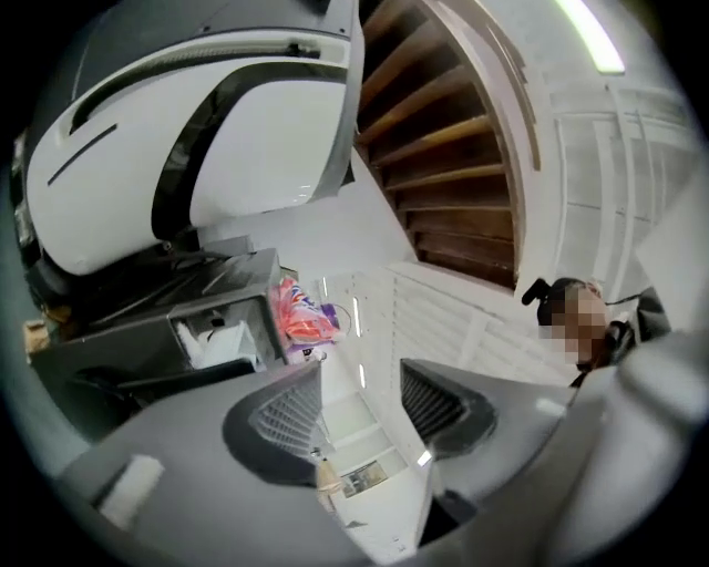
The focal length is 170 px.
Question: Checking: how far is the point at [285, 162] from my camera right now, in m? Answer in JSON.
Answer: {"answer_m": 0.27}

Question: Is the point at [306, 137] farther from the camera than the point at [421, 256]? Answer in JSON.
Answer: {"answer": false}

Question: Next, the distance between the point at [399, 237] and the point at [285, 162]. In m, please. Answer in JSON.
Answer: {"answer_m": 1.79}

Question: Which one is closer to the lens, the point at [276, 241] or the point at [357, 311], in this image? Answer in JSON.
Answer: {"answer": "point at [276, 241]"}

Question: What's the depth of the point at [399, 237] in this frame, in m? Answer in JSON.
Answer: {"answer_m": 1.92}

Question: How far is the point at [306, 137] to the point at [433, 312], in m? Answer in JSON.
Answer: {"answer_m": 2.38}

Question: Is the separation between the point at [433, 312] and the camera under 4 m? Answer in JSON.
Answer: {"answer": true}

